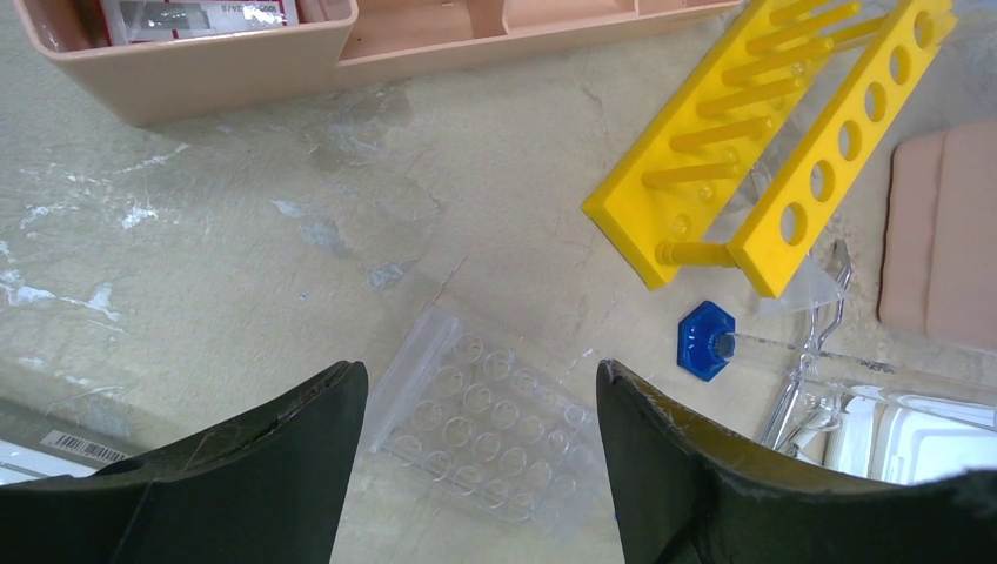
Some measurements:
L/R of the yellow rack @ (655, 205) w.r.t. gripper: Right.
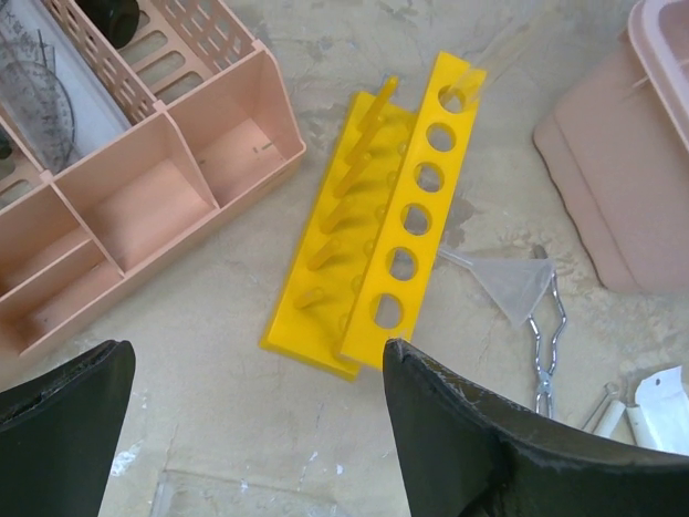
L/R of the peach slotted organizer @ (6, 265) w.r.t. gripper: Left.
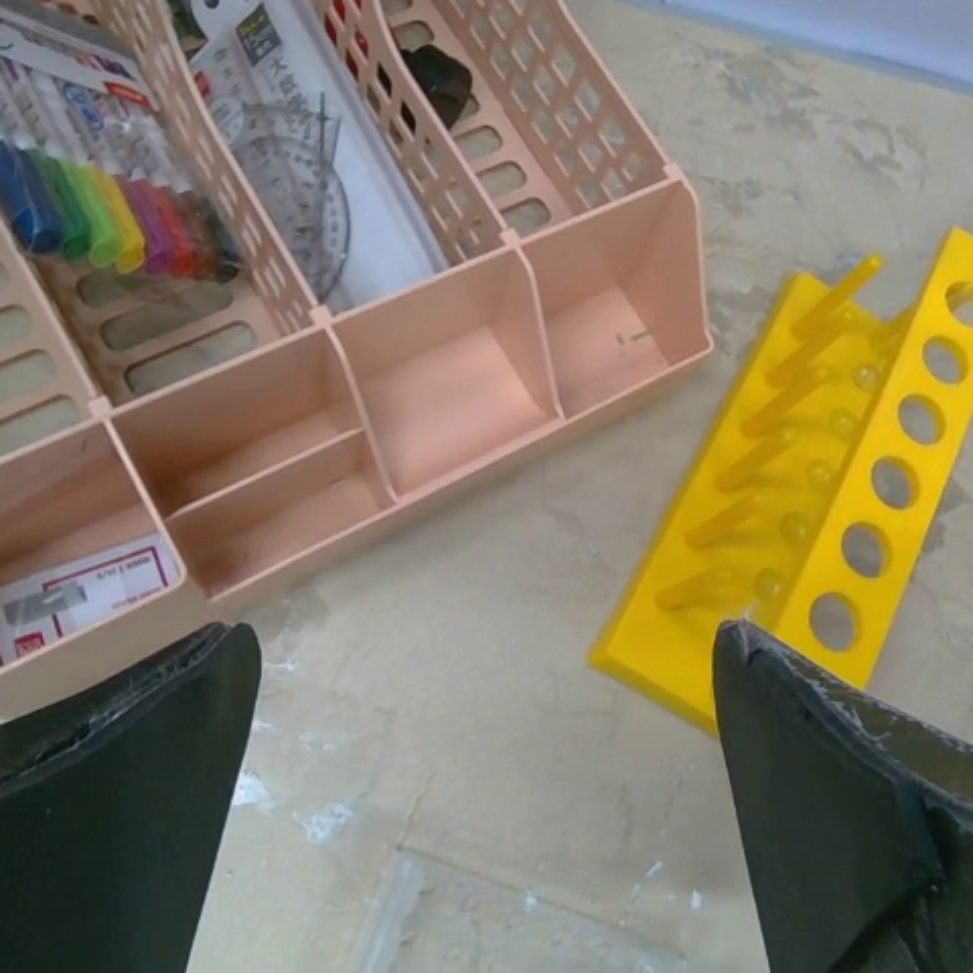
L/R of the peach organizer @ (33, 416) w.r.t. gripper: Left.
